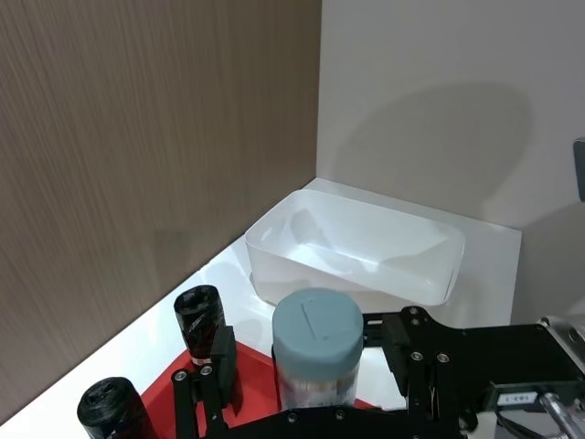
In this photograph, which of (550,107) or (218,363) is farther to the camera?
(550,107)

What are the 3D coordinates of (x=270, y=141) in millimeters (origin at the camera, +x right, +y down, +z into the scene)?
(-50, -150, 742)

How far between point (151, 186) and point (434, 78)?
0.569m

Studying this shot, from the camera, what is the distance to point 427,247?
1.967ft

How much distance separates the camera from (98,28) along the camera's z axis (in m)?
0.391

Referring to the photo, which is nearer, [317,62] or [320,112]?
[317,62]

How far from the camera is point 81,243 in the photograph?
445mm

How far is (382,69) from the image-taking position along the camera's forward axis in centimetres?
75.4

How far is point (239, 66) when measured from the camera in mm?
599

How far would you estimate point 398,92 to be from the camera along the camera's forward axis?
2.490 feet

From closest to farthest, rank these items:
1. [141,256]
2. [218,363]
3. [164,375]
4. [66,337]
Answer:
[218,363], [164,375], [66,337], [141,256]

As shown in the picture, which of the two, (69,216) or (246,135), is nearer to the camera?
(69,216)

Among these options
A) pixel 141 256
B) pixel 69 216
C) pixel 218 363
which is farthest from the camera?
pixel 141 256

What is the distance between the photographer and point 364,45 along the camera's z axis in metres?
0.750

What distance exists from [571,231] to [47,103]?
887 millimetres

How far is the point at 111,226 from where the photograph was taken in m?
0.476

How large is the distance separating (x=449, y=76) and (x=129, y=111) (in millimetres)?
580

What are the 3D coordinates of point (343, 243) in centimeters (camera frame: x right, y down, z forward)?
(9.2, 5.5, 68.1)

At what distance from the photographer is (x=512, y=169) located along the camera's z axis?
0.713 metres

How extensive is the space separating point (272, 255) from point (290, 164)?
37.5 centimetres

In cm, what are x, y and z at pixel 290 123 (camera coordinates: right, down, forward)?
(-0.9, -19.8, 78.9)

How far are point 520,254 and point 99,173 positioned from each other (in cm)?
82.1

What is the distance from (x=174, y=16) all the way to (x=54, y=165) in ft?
0.796
